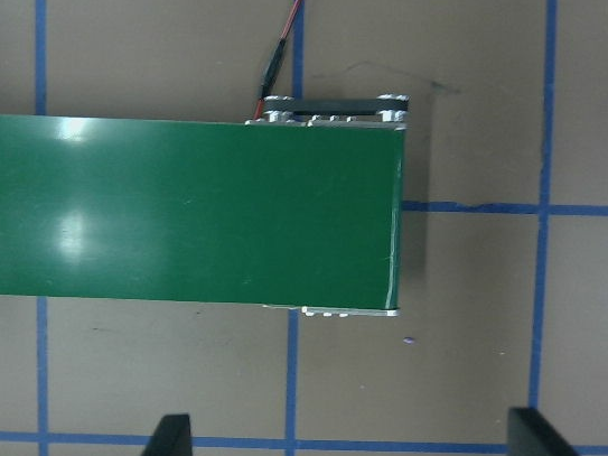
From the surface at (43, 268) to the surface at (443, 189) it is 364 millimetres.
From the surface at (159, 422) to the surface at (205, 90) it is 326 millimetres.
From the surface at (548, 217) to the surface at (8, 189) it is 485 millimetres.
